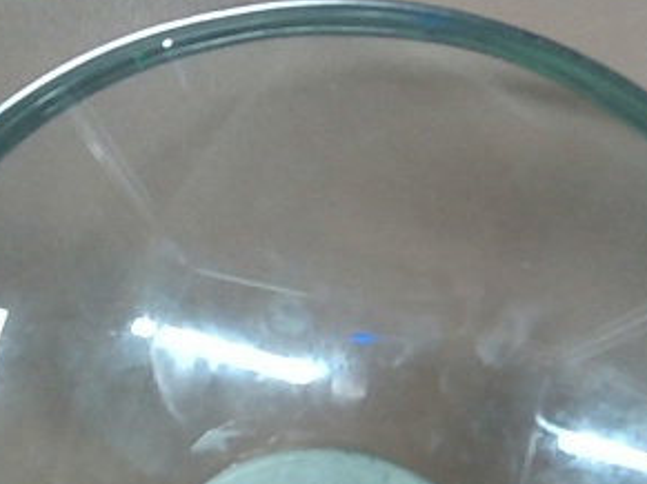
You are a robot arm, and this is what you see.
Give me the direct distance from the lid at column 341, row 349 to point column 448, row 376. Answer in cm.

about 3.4 cm

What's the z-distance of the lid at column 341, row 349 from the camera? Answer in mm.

about 266 mm

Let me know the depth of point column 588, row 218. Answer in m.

about 0.259 m

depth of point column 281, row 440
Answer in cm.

about 26.9 cm

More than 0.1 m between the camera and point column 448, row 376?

yes

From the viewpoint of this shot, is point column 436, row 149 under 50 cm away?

yes

